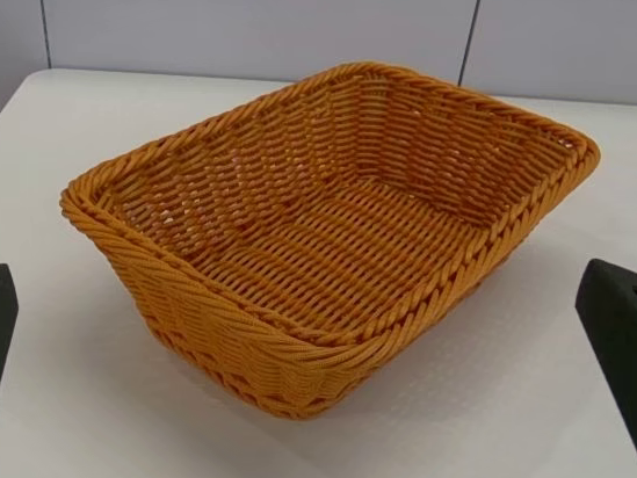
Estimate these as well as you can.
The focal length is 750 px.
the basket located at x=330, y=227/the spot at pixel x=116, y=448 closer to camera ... The spot at pixel x=116, y=448
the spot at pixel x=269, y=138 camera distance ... 19.8 inches
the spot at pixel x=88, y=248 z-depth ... 19.3 inches
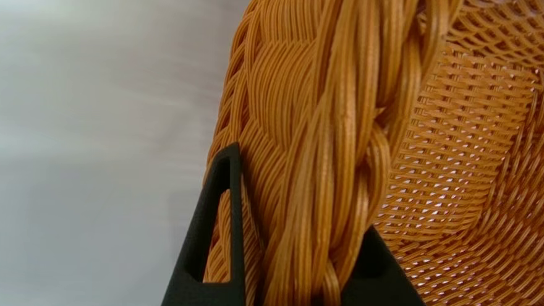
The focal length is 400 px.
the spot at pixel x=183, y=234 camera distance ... 8.7 inches
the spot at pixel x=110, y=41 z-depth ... 6.5 inches
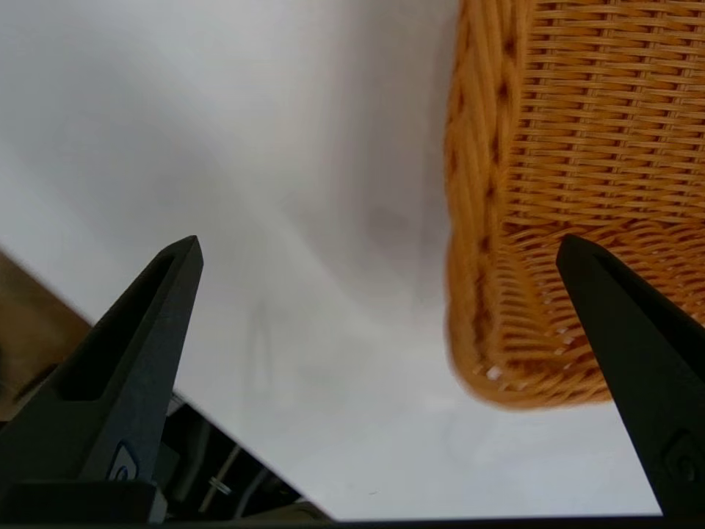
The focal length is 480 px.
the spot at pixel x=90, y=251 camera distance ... 7.5 inches
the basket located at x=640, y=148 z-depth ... 9.2 inches
